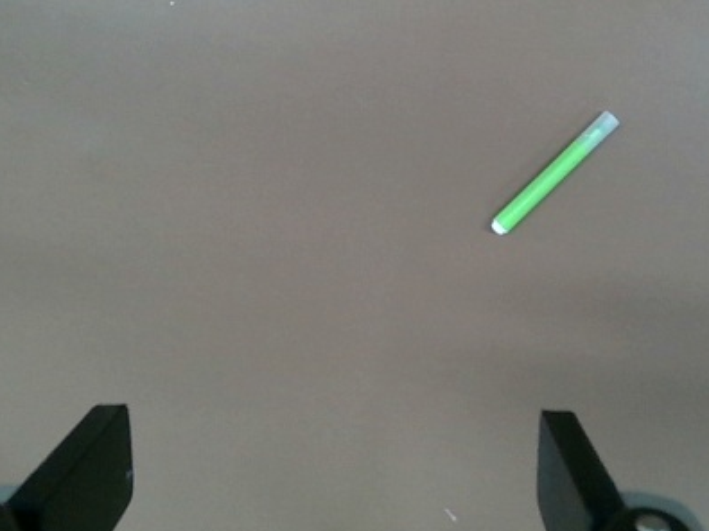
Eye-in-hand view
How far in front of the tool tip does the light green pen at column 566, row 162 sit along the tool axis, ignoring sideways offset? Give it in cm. 40.3
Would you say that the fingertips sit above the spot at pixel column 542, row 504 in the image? Yes.
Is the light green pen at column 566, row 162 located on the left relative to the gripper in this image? No.
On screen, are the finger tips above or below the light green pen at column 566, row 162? Below.
